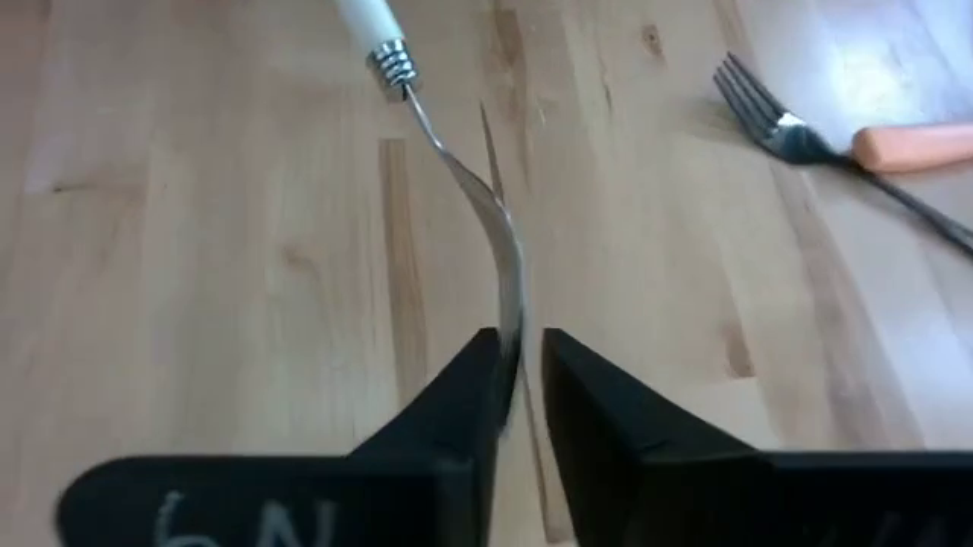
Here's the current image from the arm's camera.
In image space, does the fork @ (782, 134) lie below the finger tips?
no
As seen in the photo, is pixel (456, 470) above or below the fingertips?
below
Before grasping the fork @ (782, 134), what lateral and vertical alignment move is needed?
11.8cm to the right; 3.7cm up
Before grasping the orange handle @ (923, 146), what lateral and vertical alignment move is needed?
17.5cm to the right; 3.3cm up
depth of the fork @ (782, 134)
21.3cm
